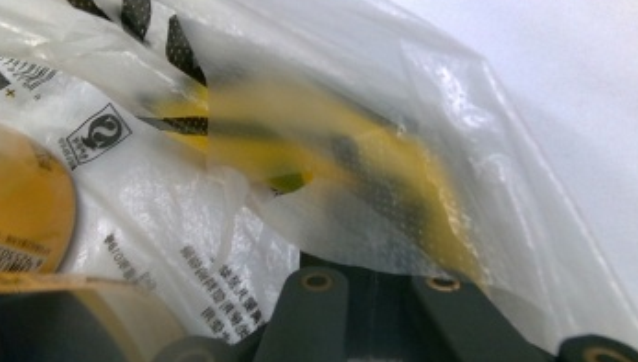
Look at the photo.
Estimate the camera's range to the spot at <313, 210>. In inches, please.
Close to 3.7 in.
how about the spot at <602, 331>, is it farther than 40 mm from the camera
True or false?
true
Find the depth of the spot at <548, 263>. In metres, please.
0.089 m from the camera.
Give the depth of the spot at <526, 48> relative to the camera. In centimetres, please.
The camera is 13.0 cm from the spot at <526, 48>.
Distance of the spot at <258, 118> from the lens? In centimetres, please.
About 12.6 cm from the camera.
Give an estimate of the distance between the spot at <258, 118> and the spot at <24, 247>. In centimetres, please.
I'd say 7.2 cm.
